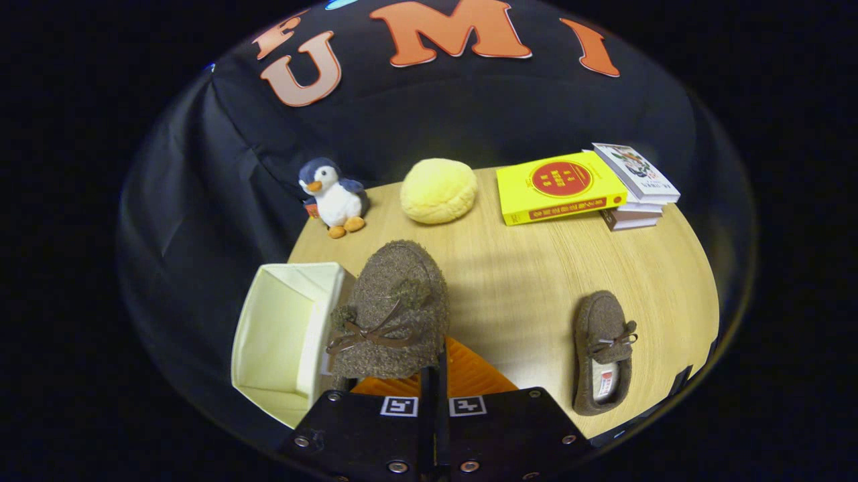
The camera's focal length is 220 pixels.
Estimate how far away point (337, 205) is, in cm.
49.5
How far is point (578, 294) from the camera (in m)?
0.32
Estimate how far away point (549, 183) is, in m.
0.40
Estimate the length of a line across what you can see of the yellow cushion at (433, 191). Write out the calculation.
Real span: about 16.0 cm
Endpoints: (399, 191), (477, 191)
Span in the image = 477 - 399 = 78 px
